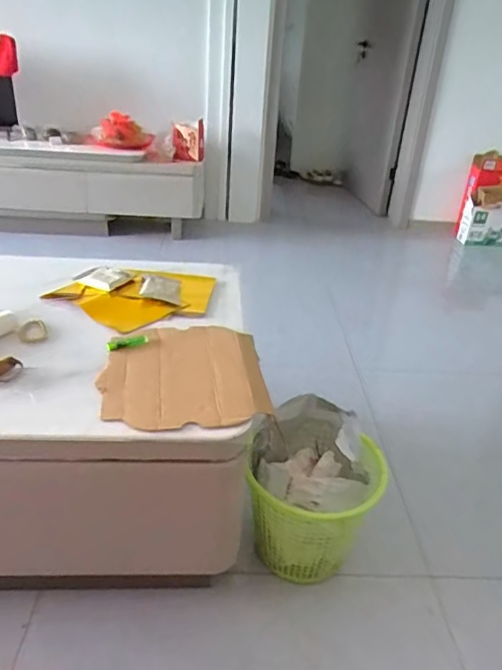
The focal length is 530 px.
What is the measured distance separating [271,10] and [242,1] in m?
0.134

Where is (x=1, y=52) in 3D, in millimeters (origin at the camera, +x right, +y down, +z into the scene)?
(-878, -996, 1864)

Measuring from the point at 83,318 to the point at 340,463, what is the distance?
0.616 meters

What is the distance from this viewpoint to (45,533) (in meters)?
0.921

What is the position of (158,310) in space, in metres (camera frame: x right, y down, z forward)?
(-0.199, -0.053, 1.137)

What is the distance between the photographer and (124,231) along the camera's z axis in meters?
2.603

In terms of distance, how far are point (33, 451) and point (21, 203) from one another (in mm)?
1905

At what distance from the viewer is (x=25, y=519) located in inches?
35.48

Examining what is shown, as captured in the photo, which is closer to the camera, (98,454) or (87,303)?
(98,454)

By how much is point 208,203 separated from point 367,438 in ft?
6.080

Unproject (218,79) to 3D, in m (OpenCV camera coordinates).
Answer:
(-0.145, -1.144, 2.368)

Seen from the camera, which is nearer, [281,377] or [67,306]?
[67,306]

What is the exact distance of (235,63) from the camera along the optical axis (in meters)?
2.359

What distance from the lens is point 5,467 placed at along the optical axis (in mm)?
832

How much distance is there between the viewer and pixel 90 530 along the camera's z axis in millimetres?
925

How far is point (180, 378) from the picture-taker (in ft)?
3.049

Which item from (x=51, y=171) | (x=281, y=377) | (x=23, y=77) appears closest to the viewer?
(x=281, y=377)

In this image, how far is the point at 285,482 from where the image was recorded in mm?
1048

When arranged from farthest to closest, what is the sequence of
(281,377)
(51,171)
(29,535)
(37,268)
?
(51,171) → (281,377) → (37,268) → (29,535)

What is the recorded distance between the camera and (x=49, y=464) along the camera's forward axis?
2.746 ft

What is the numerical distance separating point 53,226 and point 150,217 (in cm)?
46.6

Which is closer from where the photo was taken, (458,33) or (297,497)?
(297,497)

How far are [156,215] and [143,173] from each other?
0.235m
